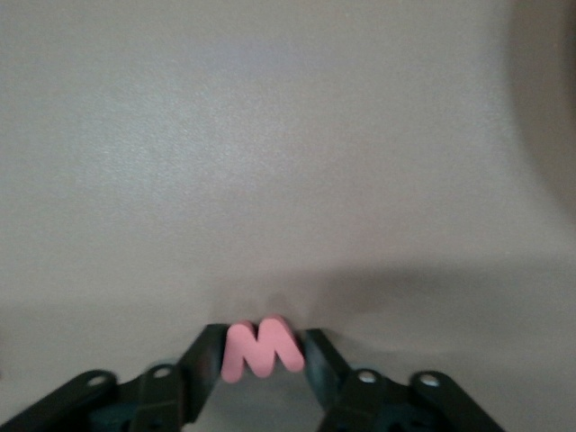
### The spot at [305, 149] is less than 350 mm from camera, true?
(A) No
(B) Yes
(B)

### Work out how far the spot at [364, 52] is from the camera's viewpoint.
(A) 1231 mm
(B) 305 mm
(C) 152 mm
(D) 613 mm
(C)

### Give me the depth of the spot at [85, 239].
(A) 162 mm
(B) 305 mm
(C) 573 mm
(A)

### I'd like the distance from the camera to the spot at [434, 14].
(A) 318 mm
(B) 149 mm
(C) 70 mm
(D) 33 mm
(B)

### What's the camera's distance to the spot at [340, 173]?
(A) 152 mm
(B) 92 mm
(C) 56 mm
(A)

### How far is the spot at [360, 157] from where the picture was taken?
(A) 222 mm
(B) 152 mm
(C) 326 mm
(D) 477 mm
(B)

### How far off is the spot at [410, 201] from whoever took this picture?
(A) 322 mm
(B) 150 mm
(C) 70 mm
(B)

